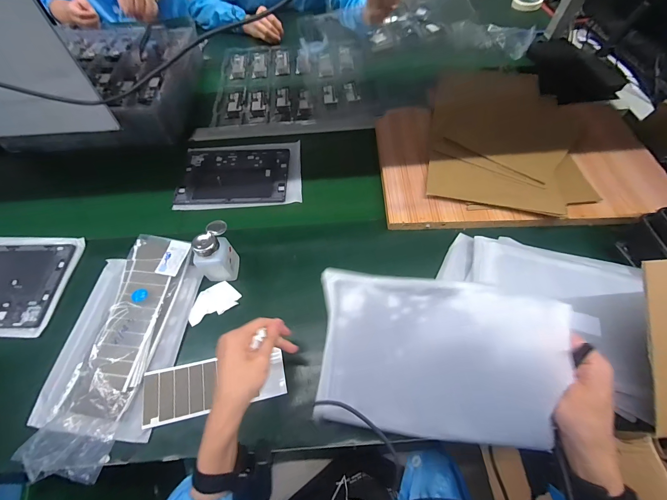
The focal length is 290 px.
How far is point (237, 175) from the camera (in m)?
0.691
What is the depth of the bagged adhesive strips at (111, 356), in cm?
48.9
